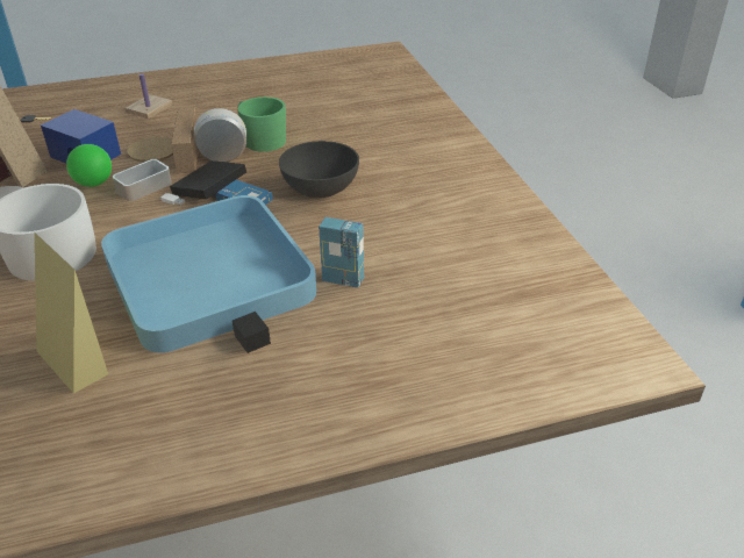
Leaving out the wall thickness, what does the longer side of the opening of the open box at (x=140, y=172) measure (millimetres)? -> 74 millimeters
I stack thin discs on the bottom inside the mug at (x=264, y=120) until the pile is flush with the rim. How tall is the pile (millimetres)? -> 64 millimeters
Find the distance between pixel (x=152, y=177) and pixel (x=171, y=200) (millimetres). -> 55 millimeters
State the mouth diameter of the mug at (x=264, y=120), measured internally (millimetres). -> 71 millimeters
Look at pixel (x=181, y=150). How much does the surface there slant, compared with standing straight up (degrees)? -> 0°
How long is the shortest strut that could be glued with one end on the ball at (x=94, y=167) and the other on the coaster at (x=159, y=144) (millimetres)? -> 60 millimeters
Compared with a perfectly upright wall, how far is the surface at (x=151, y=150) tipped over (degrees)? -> 90°
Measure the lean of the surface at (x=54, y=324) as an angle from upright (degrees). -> 16°
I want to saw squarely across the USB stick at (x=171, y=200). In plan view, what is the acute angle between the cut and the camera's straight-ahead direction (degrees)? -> 28°
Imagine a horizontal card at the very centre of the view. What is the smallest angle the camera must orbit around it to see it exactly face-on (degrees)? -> 52°
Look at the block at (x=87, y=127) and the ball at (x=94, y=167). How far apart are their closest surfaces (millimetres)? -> 10 millimeters
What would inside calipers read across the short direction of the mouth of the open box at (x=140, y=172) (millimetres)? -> 42 millimeters
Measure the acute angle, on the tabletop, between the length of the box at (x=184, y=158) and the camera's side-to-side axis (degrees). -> 83°
